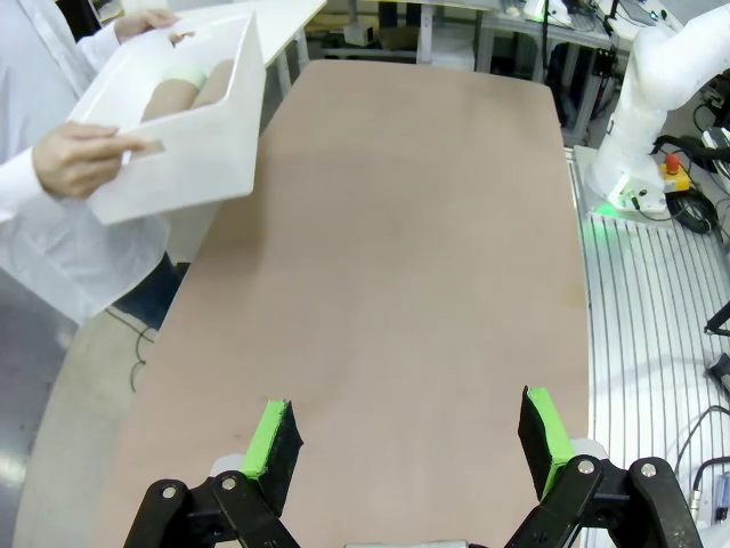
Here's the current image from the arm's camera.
Prompt: which one closer to camera, the basket at (218, 150) or the spot at (514, 192)?
[A] the basket at (218, 150)
[B] the spot at (514, 192)
Response: A

Prompt: How far does the camera sit from the spot at (478, 516)?
[A] 108 millimetres
[B] 209 millimetres
[C] 56 millimetres
[D] 404 millimetres
Response: D

Prompt: i need the depth for the spot at (155, 80)
[A] 840 millimetres
[B] 323 millimetres
[C] 201 millimetres
[D] 521 millimetres
Response: D

Prompt: Now find how far the spot at (226, 338) is from the basket at (218, 150).
[A] 264 millimetres
[B] 488 millimetres
[C] 143 millimetres
Response: A

Prompt: What's the range from the camera to the spot at (454, 191)?
[A] 346 millimetres
[B] 676 millimetres
Response: B

Prompt: Quick one: depth of the spot at (145, 345)?
[A] 1517 millimetres
[B] 690 millimetres
Response: A

Prompt: What's the distance between the spot at (454, 191) and the spot at (155, 80)?
[A] 885 millimetres
[B] 516 millimetres
Response: B

Prompt: Does the camera see the spot at (226, 338) at a greater distance than the spot at (372, 442)?
[A] Yes
[B] No
Response: A

